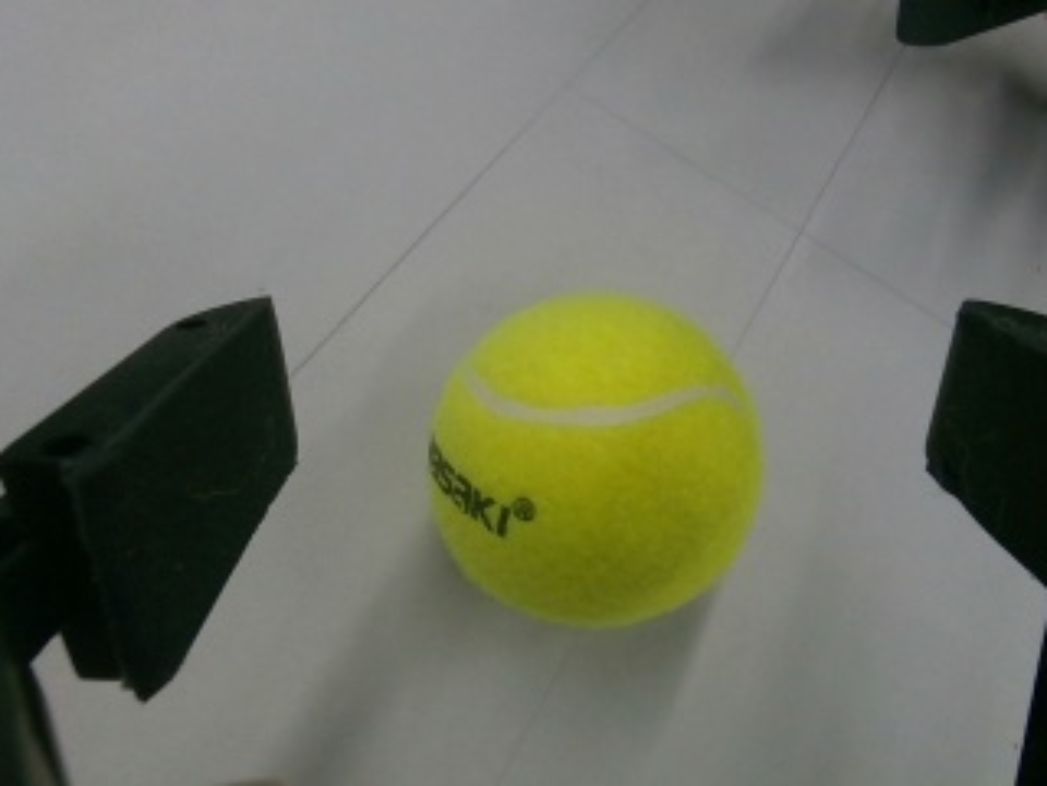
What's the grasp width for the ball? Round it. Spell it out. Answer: Six centimetres
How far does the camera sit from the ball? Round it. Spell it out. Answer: Twelve centimetres
